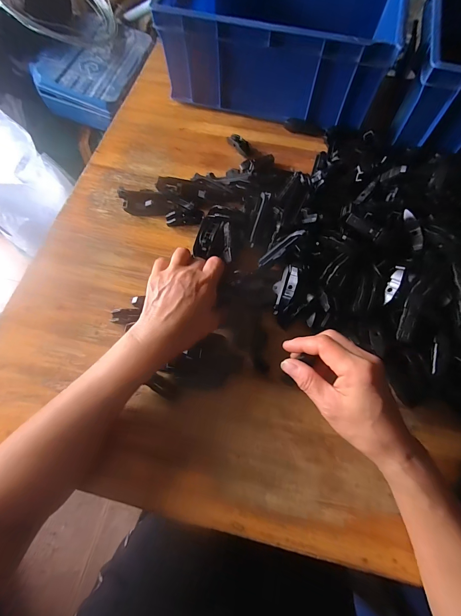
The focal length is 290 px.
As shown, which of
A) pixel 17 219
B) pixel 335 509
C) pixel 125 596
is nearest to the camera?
pixel 335 509

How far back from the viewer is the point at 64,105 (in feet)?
3.19

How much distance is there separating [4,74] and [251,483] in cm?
147.8

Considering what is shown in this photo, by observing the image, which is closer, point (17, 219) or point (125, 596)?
point (125, 596)

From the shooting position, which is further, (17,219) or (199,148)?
(17,219)

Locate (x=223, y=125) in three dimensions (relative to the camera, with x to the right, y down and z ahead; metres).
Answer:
(-0.012, -0.307, 0.490)

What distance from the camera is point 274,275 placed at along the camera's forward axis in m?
0.36

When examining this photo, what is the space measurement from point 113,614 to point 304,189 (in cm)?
53.1

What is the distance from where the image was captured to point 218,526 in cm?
26.9

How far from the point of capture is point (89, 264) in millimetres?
375

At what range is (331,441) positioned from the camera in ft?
0.99

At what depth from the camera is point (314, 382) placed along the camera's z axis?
261 millimetres

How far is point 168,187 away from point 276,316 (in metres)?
0.24

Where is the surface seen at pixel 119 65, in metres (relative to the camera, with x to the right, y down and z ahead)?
(-0.402, -0.876, 1.051)

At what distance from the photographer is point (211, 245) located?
1.226 feet

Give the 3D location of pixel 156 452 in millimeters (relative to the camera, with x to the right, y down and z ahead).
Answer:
(-75, 146, 293)

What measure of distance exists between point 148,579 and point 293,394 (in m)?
0.27

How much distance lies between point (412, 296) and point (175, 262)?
0.26 meters

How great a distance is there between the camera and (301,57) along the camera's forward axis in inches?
15.71

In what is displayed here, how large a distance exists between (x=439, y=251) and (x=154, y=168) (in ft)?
1.32

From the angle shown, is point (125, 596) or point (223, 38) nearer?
point (125, 596)

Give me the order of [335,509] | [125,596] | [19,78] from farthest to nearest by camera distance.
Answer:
[19,78]
[125,596]
[335,509]

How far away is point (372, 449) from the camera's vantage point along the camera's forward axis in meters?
0.23
